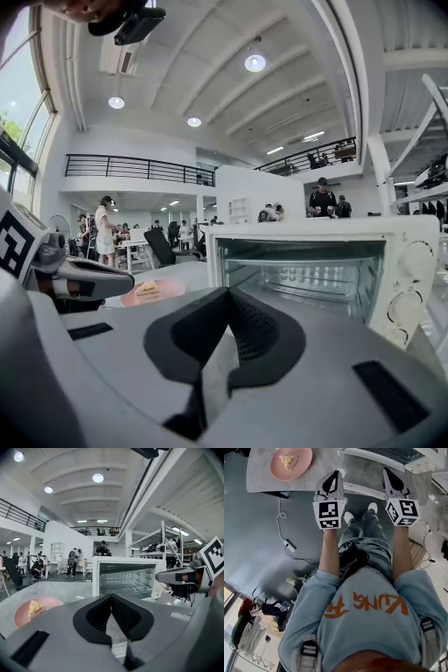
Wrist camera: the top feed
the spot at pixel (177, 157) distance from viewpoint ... 517.8 cm
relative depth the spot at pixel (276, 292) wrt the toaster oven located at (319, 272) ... 7.7 cm
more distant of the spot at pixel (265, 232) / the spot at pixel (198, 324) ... The spot at pixel (265, 232)
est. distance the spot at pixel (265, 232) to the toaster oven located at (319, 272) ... 28.8 cm
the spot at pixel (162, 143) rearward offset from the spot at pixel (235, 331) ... 465.2 cm
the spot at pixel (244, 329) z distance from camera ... 8.0 cm
